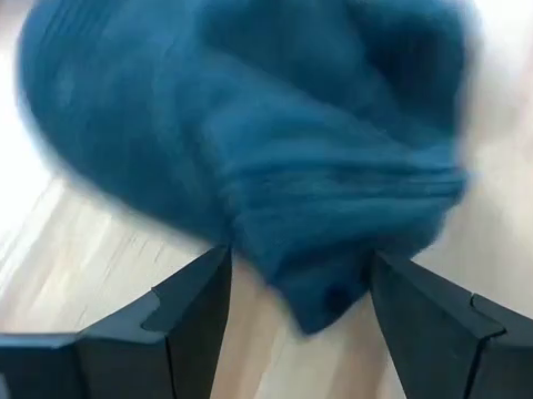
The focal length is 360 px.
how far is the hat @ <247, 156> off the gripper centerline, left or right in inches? left by 0.7 inches
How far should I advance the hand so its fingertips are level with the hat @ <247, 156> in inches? roughly 0.8 inches
